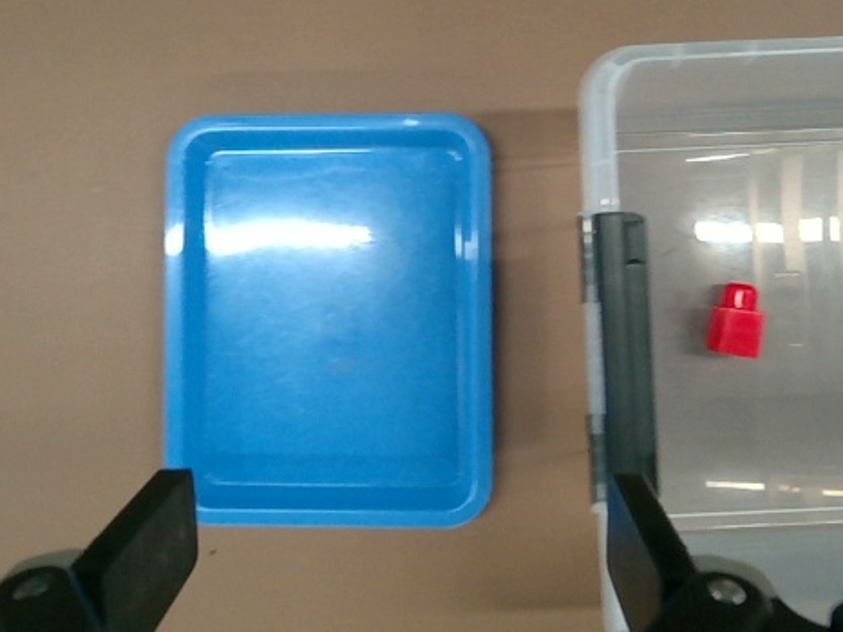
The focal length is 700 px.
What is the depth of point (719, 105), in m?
0.528
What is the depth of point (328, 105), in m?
0.599
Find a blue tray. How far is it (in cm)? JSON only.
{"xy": [333, 323], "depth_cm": 59.4}
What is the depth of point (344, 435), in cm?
59.2
